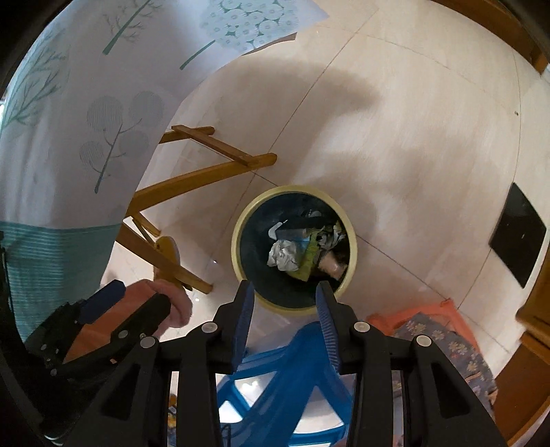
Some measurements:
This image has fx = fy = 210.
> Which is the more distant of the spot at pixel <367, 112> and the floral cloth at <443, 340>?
the spot at pixel <367, 112>
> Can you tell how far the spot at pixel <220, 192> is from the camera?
approximately 781 millimetres
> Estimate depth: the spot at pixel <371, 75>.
approximately 549 millimetres
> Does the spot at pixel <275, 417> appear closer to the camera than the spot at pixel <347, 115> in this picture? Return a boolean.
true
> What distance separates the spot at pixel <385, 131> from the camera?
approximately 547 millimetres
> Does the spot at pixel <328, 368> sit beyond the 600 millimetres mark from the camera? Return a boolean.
false
